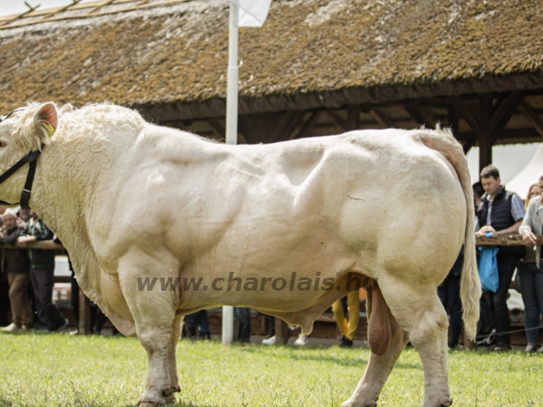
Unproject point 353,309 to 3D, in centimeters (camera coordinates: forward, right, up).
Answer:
(1181, 114, -147)

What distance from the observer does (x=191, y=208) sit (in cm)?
598

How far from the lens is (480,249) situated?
37.0ft

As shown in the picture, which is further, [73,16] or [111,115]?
[73,16]

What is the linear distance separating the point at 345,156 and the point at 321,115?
41.9ft

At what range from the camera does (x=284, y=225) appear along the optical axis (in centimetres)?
566

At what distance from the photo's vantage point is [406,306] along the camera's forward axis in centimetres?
539

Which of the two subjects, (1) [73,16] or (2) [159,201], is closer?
(2) [159,201]

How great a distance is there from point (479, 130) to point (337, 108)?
2.85m

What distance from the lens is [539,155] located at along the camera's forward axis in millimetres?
21836

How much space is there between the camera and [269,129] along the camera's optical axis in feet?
55.2

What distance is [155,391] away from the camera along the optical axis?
19.6 feet

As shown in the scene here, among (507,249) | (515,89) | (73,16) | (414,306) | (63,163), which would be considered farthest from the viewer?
(73,16)

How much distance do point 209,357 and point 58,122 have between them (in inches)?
176

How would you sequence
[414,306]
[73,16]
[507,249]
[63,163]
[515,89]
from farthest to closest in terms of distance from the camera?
[73,16] > [515,89] > [507,249] > [63,163] > [414,306]

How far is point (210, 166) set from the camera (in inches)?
241

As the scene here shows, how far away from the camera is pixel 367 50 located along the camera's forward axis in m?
14.7

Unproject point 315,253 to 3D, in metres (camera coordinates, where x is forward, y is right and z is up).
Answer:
(5.65, 0.29, -0.33)

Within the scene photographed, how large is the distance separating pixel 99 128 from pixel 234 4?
6170mm

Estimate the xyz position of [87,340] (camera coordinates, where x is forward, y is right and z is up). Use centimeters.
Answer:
(1253, -271, -202)

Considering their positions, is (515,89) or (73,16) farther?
(73,16)

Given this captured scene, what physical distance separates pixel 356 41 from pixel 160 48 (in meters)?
4.64

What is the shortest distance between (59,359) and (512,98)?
859 cm
